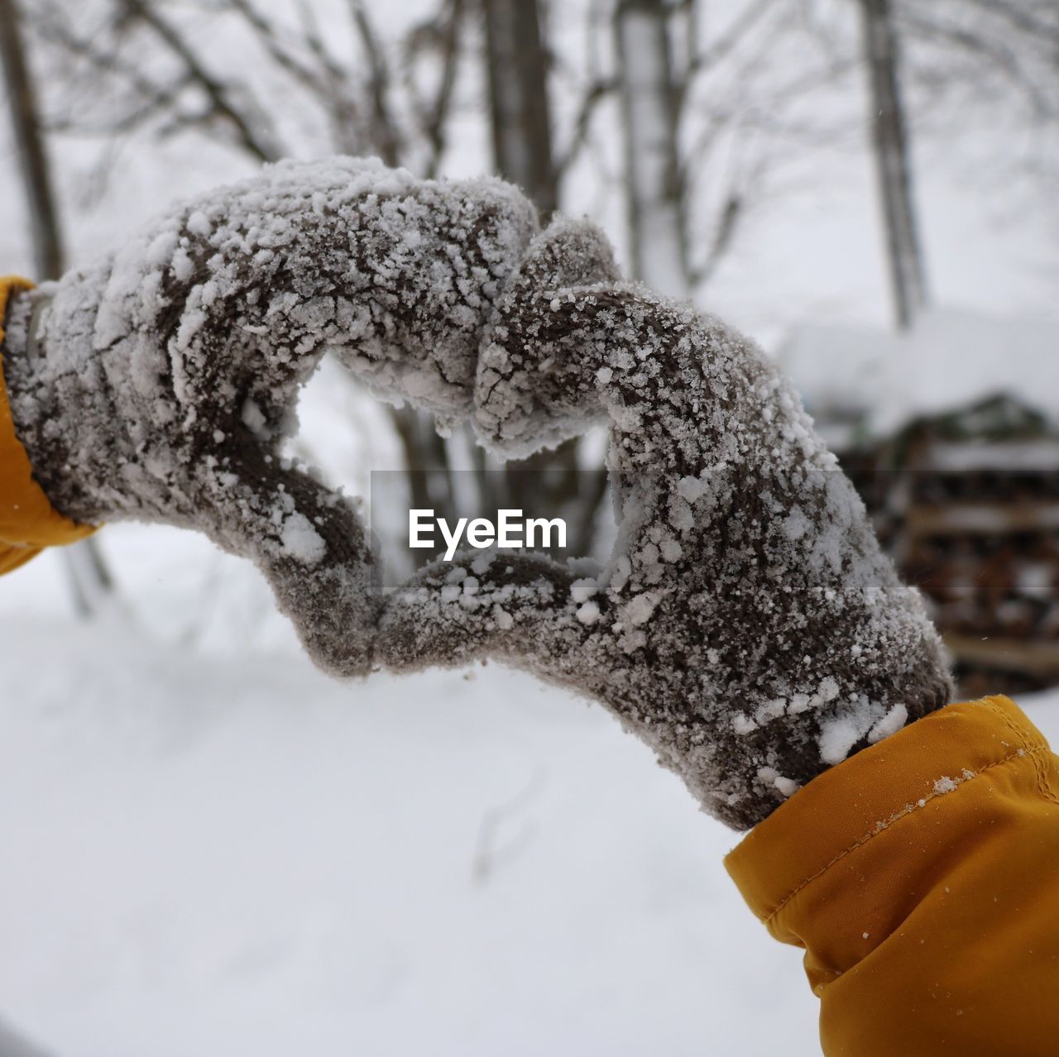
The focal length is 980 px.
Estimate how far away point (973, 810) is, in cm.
26.8
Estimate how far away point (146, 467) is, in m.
0.30
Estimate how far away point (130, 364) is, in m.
0.29
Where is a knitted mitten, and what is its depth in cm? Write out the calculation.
Pixel: (694, 556)
Edges: (507, 285), (829, 763)
Apparent size = √((829 - 507)² + (763 - 285)²) = 576 px
True size ≈ 17.0 cm
Depth = focal length × true size / apparent size = 980 × 17.0 / 576 = 28.9 cm
